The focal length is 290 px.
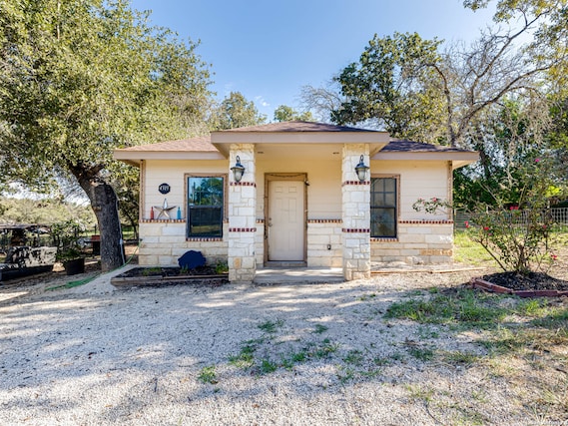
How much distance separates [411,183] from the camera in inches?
276

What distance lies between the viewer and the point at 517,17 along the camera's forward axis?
6.85 metres

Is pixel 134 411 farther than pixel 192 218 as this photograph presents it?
No

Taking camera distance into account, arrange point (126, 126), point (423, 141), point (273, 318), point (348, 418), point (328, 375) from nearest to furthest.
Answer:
point (348, 418) → point (328, 375) → point (273, 318) → point (126, 126) → point (423, 141)

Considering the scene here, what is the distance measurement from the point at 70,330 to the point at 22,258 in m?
7.59

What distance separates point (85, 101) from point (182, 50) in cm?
767

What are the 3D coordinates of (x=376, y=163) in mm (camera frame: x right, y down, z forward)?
(2283, -1224, 6990)

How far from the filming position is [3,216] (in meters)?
19.5

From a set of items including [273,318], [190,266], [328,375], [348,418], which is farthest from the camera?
[190,266]

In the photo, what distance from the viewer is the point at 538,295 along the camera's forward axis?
3989 mm

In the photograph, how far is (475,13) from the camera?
6.84 metres

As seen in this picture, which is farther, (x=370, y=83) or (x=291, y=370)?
(x=370, y=83)

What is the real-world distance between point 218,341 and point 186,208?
15.0 ft

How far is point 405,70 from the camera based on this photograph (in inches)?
452

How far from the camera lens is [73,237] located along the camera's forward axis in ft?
32.5

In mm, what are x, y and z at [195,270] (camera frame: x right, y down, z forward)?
(-1926, 1261, 6414)

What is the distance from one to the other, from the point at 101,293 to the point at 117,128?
167 inches

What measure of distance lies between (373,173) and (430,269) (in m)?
2.60

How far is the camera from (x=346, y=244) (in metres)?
5.53

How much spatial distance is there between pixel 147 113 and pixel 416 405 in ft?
31.4

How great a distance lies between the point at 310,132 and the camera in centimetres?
522

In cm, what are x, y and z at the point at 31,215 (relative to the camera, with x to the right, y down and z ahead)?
(-1814, 21, 2170)

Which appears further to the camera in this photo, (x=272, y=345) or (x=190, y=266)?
(x=190, y=266)
